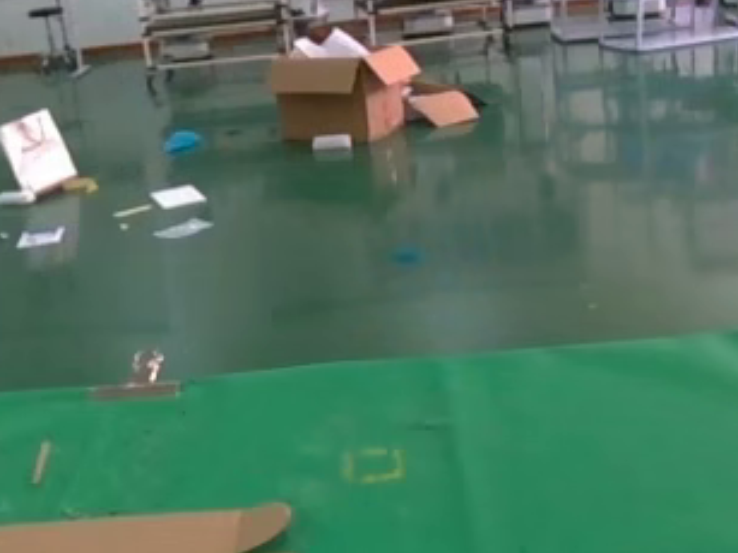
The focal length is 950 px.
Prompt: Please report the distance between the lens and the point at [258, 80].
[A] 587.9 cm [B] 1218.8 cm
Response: [A] 587.9 cm

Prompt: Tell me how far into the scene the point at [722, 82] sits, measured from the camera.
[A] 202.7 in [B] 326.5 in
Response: [A] 202.7 in

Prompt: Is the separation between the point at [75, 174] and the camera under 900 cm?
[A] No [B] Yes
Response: [B] Yes

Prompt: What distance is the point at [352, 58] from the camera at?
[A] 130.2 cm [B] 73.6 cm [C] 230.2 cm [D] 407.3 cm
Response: [D] 407.3 cm

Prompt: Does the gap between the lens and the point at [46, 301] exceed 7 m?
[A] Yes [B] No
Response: [B] No

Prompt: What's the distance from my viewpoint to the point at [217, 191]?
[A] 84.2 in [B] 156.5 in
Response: [B] 156.5 in

